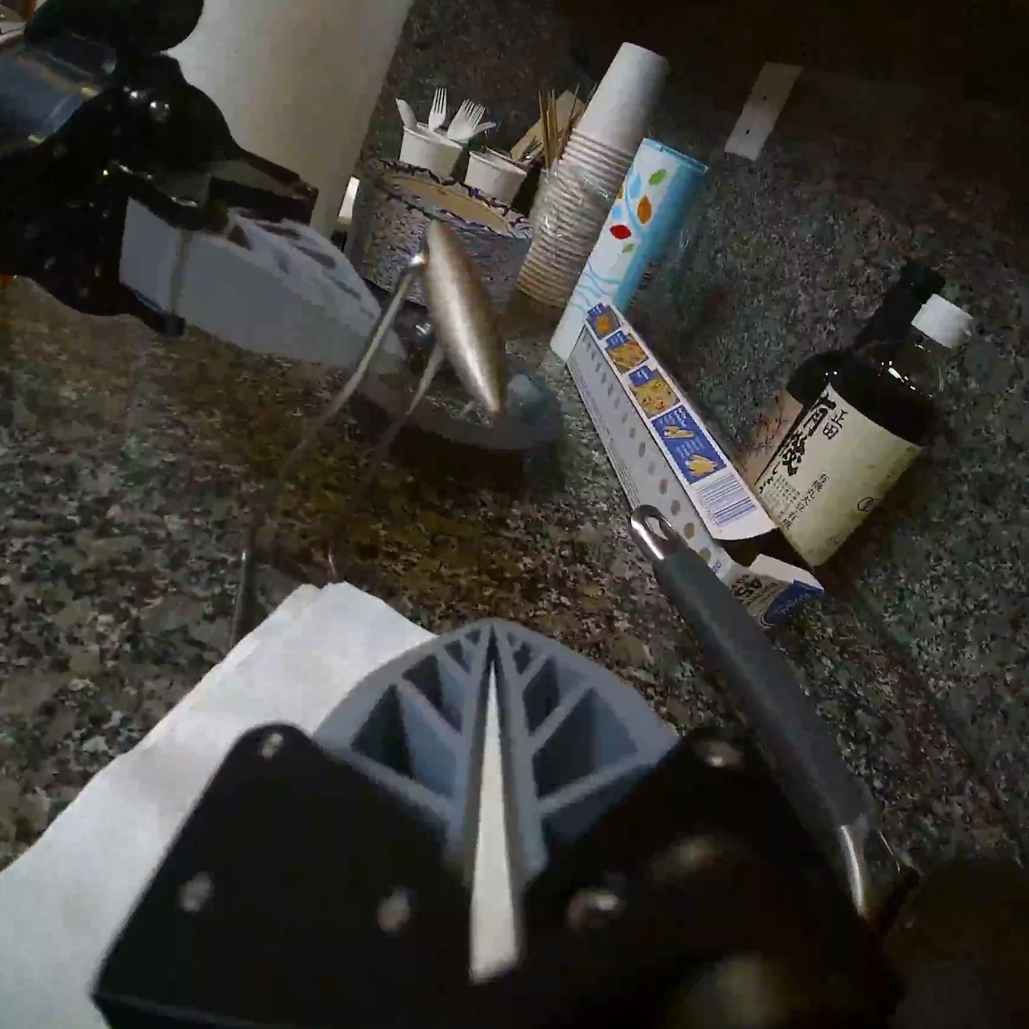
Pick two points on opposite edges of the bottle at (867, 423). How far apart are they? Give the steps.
Actual span ≈ 6.7 cm
Edge pixels: (821, 390), (914, 458)
Span in pixels = √((914 − 821)² + (458 − 390)²) = 115 px
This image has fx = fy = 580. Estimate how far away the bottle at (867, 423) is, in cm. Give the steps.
Distance from the camera = focal length × actual span ÷ span in pixels = 580 × 6.7 ÷ 115 = 33.8 cm
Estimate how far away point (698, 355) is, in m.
0.646
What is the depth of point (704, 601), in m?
0.233
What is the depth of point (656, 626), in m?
0.312
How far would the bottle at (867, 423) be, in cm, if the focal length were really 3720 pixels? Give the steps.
Distance from the camera = focal length × actual span ÷ span in pixels = 3720 × 6.7 ÷ 115 = 216.7 cm
